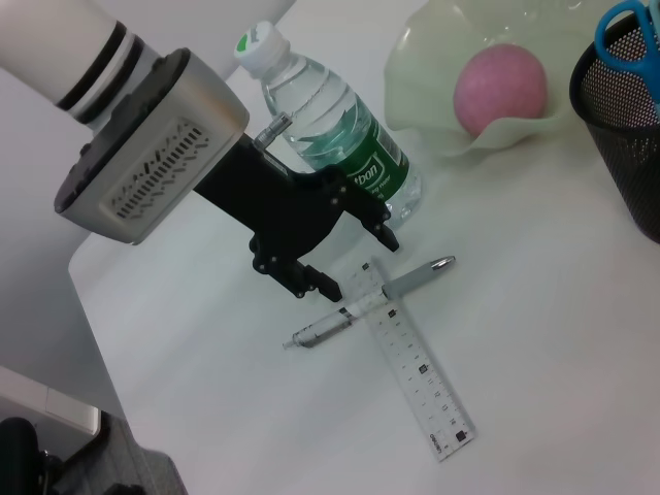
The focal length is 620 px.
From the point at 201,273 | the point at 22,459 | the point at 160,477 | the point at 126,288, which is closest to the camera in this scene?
the point at 201,273

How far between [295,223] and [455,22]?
0.263 meters

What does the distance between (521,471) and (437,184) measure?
0.231 meters

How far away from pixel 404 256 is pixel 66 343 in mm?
637

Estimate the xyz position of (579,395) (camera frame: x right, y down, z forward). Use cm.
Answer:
(12.8, 7.7, 33.3)

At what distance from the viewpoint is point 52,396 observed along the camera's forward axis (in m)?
1.776

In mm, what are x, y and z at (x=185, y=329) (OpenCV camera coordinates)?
(-142, 75, 585)

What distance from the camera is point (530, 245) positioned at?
404 mm

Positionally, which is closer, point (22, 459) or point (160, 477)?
point (22, 459)

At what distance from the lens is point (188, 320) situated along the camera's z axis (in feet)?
1.940

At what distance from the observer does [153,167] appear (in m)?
0.291

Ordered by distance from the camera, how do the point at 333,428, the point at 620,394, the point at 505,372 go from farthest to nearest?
the point at 333,428 > the point at 505,372 > the point at 620,394

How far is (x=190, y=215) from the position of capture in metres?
0.705

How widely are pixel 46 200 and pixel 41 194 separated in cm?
1.0

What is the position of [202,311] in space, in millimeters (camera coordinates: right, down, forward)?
(-126, 59, 585)

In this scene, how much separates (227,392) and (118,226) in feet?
0.761

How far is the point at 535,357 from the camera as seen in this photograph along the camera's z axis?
0.359m

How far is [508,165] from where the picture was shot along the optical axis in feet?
1.490

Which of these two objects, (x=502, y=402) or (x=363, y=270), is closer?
(x=502, y=402)

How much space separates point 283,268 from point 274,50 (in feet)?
0.456

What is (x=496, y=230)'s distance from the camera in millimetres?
427

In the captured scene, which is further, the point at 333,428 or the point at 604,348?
the point at 333,428

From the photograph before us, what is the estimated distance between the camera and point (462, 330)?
39.9cm
